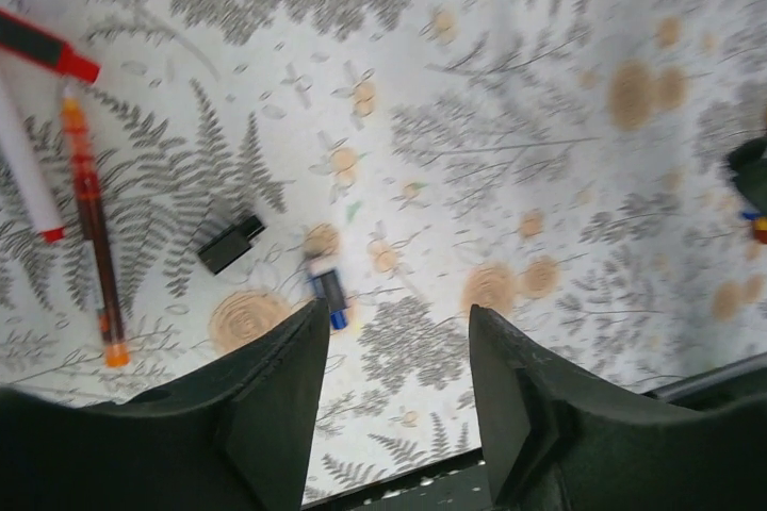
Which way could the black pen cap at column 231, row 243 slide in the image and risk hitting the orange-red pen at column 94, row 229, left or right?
left
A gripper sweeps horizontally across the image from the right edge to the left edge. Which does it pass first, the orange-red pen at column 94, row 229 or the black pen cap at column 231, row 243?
the black pen cap
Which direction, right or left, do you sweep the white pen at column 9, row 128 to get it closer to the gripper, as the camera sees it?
right
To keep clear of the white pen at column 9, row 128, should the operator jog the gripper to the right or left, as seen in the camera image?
right
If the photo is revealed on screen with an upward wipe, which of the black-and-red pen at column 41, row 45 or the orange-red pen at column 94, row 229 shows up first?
the orange-red pen
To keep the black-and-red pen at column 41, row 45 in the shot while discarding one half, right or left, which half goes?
right
